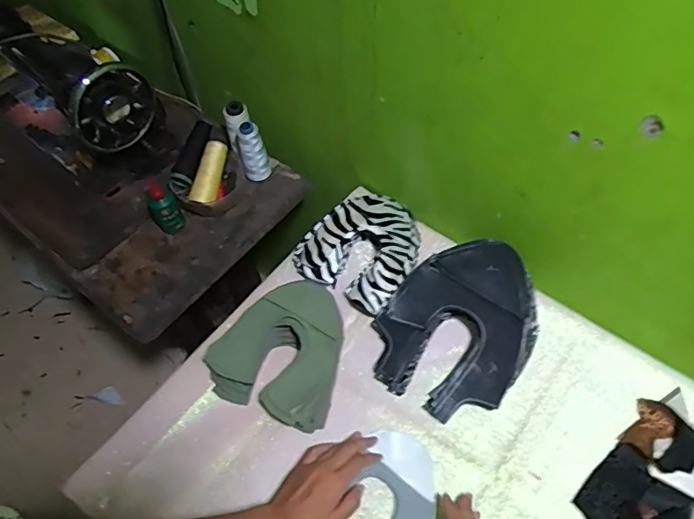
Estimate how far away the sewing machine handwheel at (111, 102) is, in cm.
79.6
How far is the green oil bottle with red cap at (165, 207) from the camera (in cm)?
82.7
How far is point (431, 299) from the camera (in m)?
0.646
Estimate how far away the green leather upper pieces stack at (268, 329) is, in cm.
71.2
